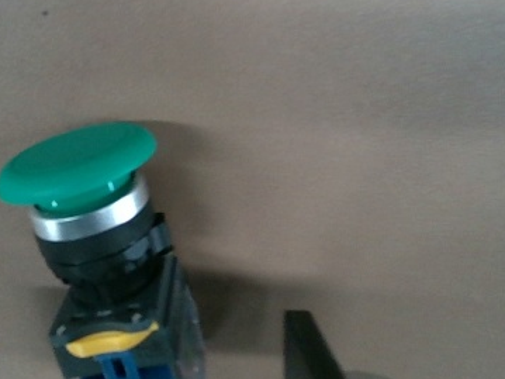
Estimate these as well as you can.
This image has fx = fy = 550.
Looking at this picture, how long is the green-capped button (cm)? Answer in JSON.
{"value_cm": 3.8}
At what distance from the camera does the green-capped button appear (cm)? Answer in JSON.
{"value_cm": 12.4}
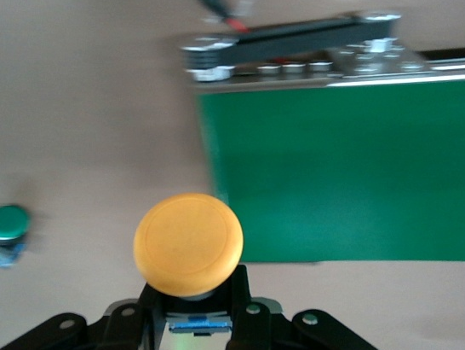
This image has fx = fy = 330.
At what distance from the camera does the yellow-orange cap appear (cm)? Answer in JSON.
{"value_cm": 11.7}
